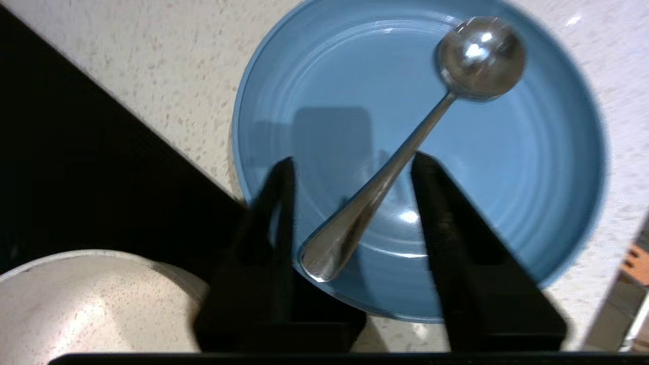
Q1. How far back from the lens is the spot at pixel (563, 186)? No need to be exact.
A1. About 18 centimeters

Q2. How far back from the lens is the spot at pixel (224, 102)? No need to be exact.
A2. About 20 centimeters

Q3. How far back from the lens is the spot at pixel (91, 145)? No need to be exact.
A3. About 19 centimeters

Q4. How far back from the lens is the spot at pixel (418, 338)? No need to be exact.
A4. About 18 centimeters

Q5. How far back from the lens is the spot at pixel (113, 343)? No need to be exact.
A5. About 16 centimeters

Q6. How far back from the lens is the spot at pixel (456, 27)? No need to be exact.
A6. About 20 centimeters

